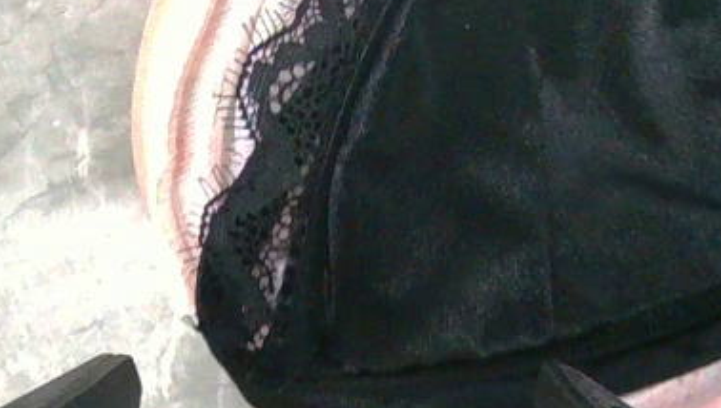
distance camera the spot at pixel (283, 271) 15.5 centimeters
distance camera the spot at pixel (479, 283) 17.6 centimeters
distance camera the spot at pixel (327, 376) 16.5 centimeters
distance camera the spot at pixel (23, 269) 19.9 centimeters
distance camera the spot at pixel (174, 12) 16.5 centimeters
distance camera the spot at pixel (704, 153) 18.9 centimeters
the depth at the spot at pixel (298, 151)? 15.2 centimeters
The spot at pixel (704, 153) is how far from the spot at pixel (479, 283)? 6.2 centimeters
